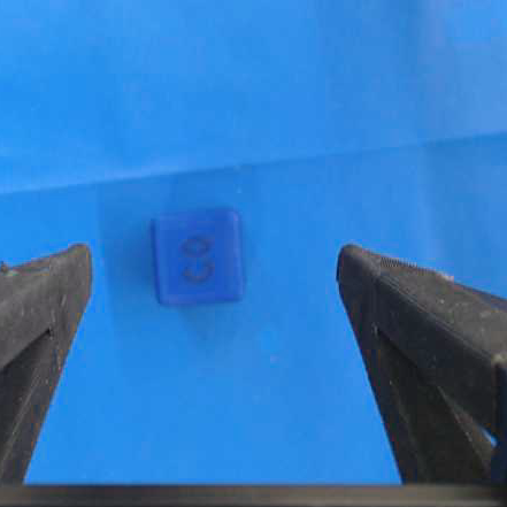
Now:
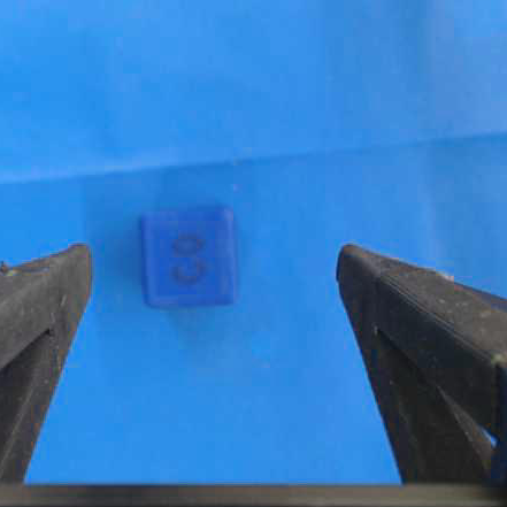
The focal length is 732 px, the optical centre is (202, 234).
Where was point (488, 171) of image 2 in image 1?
[483, 172]
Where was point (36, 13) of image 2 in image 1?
[46, 25]
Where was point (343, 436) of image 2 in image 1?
[347, 428]
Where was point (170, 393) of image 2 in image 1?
[180, 390]
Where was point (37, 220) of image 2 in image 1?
[49, 224]
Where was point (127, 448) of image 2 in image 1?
[139, 444]
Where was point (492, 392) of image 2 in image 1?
on the gripper
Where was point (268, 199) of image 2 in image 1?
[272, 201]
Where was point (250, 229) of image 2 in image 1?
[254, 230]
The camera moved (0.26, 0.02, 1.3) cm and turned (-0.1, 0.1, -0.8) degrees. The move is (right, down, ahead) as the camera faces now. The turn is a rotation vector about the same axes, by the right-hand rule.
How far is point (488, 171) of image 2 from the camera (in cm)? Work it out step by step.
In image 1: (483, 172)
Lens distortion: small
Without the rotation = (483, 172) rotated by (0.1, -0.1, 0.8) degrees = (482, 175)
Shift in x = 482 - 488 = -6 px, too small to triangulate
Depth ≈ 34.1 cm
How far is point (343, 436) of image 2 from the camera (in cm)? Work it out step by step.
In image 1: (347, 428)
Lens distortion: small
Without the rotation = (347, 428) rotated by (0.1, -0.1, 0.8) degrees = (343, 429)
Shift in y = 429 - 436 = -7 px, too small to triangulate
Depth ≈ 34.4 cm
